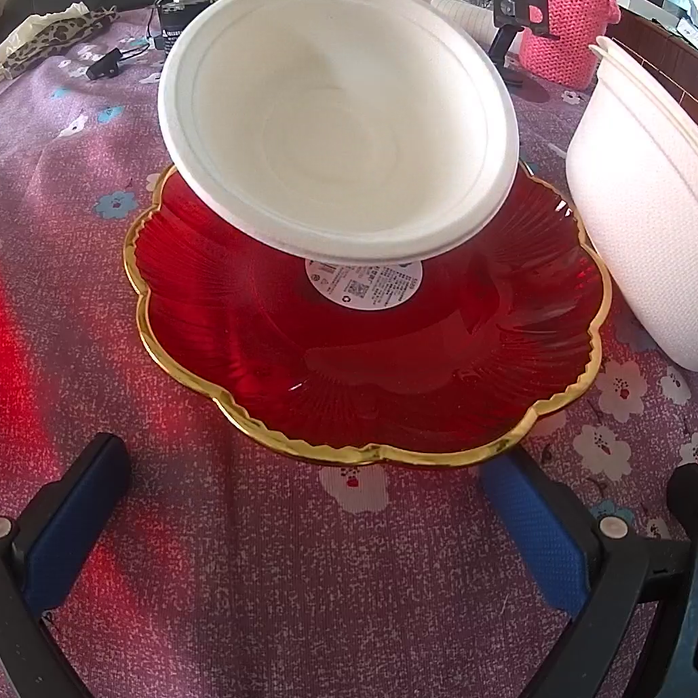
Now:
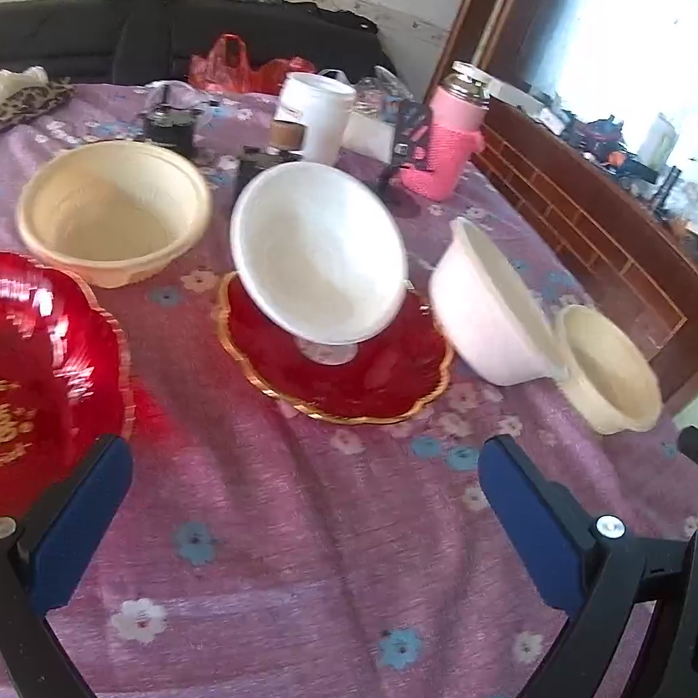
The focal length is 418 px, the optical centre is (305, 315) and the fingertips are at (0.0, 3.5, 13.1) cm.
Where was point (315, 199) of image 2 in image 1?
[347, 28]
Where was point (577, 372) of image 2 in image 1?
out of view
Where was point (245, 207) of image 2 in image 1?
[196, 39]
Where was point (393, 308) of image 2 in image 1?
[489, 192]
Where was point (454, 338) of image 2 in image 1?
[615, 264]
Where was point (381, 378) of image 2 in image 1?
[475, 342]
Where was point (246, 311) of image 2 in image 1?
[200, 214]
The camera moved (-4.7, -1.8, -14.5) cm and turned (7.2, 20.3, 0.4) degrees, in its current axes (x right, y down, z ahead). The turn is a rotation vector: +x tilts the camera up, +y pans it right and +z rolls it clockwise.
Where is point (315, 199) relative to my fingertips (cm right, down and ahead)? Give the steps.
In image 1: (347, 28)
Lens distortion: large, but it mostly cancels out here
Without the rotation = (347, 28) rotated by (-7.2, -20.3, -0.4) degrees = (197, 93)
Shift in x = 197 − 315 = -118 px
Pixels from centre = 197 − 305 = -108 px
Depth = (focal length × move right − pixels from centre × move ahead) ÷ shift = (418 × (-4.7) − (-108) × (-14.5)) ÷ (-118) = (-1964.6 − 1566) ÷ (-118) = -3530.6 ÷ (-118) = 29.9 cm
Right of the camera ≈ 0.7 cm
Down from the camera ≈ -8.6 cm
From the fingertips = (right, down, depth) − fingertips = (0.7, -8.6, 29.9) − (0.0, 3.5, 13.1) = (0.7, -12.1, 16.8) cm
Between the fingers? no
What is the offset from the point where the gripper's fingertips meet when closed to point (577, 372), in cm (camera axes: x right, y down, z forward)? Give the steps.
In image 1: out of view, so can't triangulate
Estimated depth ≈ 28.1 cm
Right of the camera ≈ 21.8 cm
Down from the camera ≈ 4.5 cm
From the fingertips = (right, down, depth) − fingertips = (21.8, 4.5, 28.1) − (0.0, 3.5, 13.1) = (21.8, 1.0, 15.0) cm
Between the fingers? no
